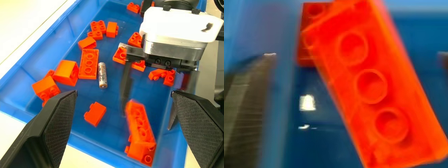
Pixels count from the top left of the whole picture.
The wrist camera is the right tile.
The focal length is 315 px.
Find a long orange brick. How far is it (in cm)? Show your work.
Position in the image: (376, 91)
Endpoints: (332, 1), (412, 166)
Span in pixels = sqrt((412 - 332)^2 + (166 - 1)^2) = 183 px
Actual span: about 6.9 cm
Depth = focal length * actual span / span in pixels = 315 * 6.9 / 183 = 11.9 cm
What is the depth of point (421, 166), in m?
0.121
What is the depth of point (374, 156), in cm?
10.7
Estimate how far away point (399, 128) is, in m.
0.108
